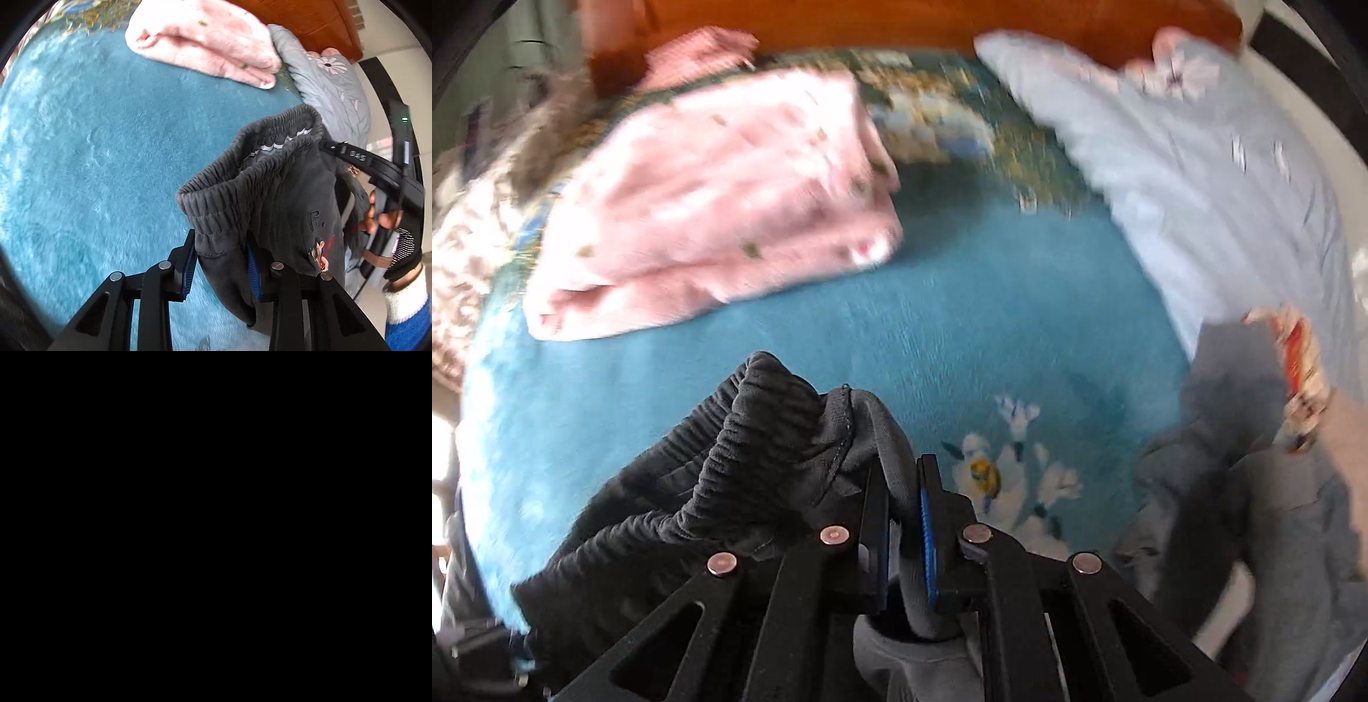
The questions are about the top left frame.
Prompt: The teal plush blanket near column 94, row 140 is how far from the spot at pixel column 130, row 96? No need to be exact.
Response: My estimate is 6 centimetres.

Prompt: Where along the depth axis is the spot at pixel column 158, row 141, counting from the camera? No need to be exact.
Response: Approximately 16 centimetres.

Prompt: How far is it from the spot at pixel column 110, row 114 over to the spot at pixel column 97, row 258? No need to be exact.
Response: Best guess: 13 centimetres.

